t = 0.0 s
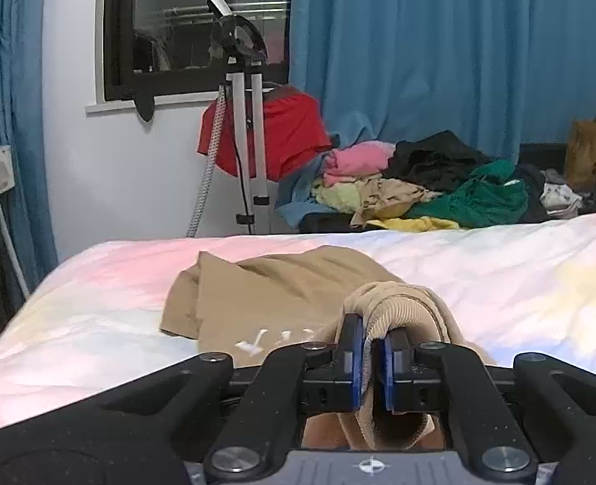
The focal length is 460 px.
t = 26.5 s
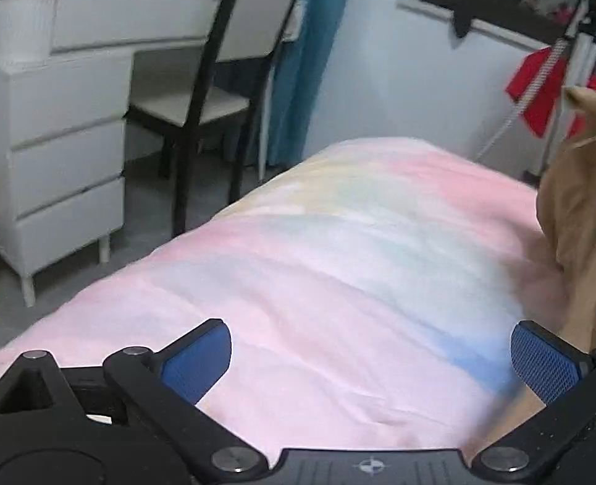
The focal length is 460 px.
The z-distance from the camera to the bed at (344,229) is 0.44 m.
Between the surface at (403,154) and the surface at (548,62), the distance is 0.73 m.
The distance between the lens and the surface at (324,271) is 0.38 m.
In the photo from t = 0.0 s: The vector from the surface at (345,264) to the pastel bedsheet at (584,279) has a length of 0.34 m.
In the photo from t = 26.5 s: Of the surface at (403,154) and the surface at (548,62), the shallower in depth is the surface at (403,154).
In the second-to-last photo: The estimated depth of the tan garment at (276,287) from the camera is 0.55 m.
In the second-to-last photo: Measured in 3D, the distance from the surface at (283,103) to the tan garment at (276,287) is 0.96 m.
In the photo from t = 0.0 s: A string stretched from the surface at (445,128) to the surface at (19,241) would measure 1.83 m.
